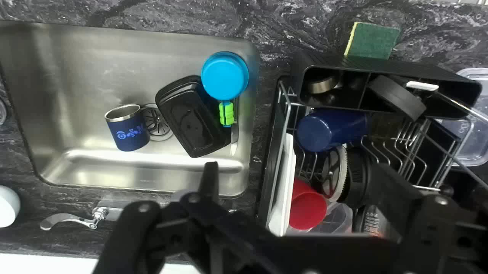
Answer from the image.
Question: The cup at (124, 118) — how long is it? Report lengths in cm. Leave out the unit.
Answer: 12

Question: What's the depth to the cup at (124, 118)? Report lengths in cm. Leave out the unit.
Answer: 67

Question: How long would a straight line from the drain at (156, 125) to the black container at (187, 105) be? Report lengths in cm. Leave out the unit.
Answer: 12

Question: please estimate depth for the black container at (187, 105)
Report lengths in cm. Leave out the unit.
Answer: 70

